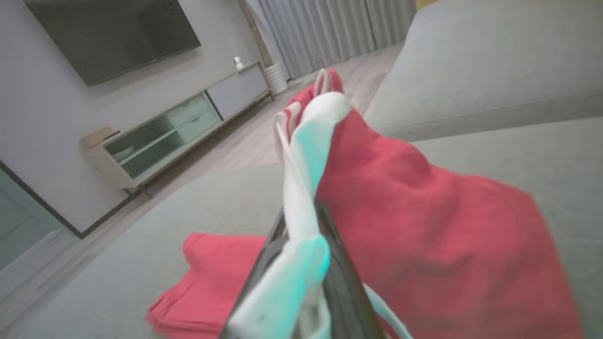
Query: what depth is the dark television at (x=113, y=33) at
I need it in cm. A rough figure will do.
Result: 176 centimetres
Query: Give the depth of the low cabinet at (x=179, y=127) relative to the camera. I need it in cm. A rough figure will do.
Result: 194 centimetres
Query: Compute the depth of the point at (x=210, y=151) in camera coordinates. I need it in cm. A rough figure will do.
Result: 217 centimetres
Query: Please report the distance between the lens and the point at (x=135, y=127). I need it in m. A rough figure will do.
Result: 1.67 metres
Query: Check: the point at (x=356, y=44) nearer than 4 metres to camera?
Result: Yes
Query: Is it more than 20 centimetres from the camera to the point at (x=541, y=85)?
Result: Yes
